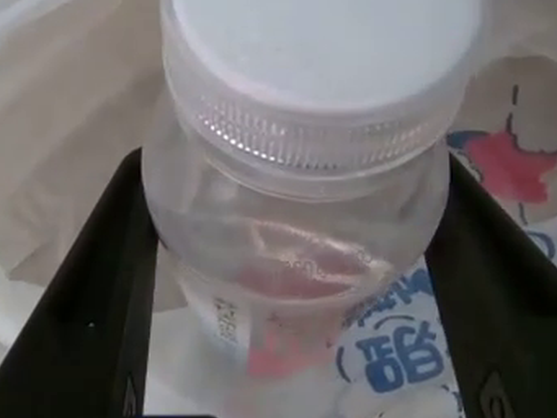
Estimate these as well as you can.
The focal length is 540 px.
The range from the camera to the point at (80, 186) is 25.1 cm.
The point at (515, 88) lies at roughly 28.9 cm from the camera.
From where the picture was taken, the point at (495, 154) is about 27.9 cm away.
The distance between the camera and the point at (435, 415) comes out to 20.3 cm.
Between the point at (543, 69) and the point at (98, 168), the one that comes first in depth is the point at (98, 168).
